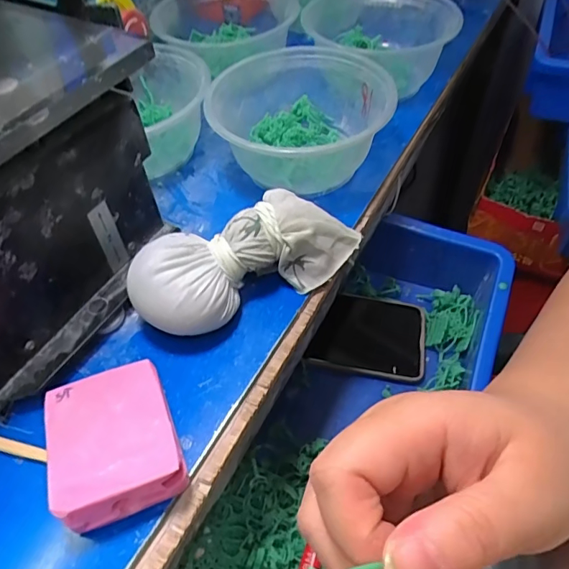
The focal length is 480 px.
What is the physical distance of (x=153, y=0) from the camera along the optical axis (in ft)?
1.47

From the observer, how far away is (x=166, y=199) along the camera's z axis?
37.2cm

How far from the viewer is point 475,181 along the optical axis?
1.23 metres

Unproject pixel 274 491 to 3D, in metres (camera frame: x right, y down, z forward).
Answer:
(-0.007, 0.152, 0.351)

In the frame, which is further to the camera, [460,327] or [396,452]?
[460,327]

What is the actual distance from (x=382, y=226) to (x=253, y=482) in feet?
0.80

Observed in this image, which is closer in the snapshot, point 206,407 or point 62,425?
point 62,425

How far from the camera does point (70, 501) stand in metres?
0.21

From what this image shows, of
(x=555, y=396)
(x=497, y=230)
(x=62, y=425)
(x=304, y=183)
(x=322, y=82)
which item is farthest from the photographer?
(x=497, y=230)

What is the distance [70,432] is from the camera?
0.23 m

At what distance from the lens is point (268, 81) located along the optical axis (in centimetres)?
39.3

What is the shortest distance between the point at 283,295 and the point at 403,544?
194 millimetres

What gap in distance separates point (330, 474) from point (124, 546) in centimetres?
14.1

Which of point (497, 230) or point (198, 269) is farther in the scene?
point (497, 230)

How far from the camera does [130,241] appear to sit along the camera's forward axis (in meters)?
0.31

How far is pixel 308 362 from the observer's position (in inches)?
16.39

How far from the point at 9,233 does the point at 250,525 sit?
0.821ft

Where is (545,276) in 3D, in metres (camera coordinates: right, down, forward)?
(0.357, -0.010, 0.653)

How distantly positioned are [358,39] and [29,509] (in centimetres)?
44.5

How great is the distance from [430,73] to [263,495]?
394 millimetres

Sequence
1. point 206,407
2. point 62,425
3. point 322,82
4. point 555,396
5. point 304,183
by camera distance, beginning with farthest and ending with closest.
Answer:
point 322,82
point 304,183
point 206,407
point 62,425
point 555,396

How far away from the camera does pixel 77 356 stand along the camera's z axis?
28.8 cm

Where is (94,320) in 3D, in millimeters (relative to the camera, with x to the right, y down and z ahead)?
(-114, 21, 287)
